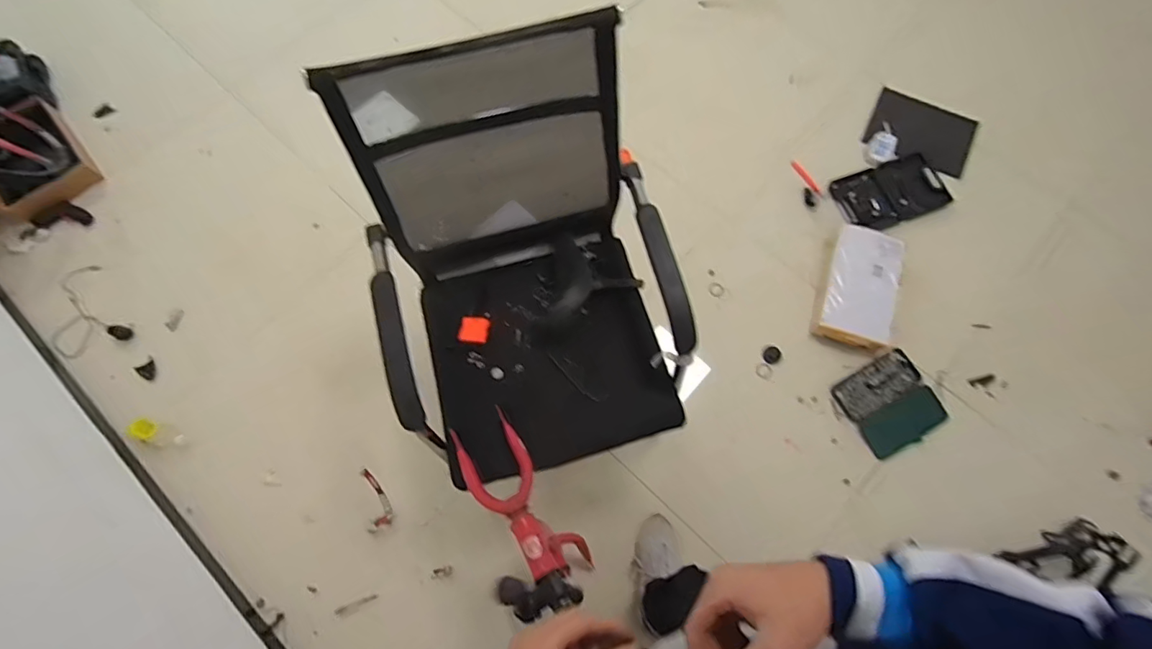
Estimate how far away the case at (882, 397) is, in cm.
149.2
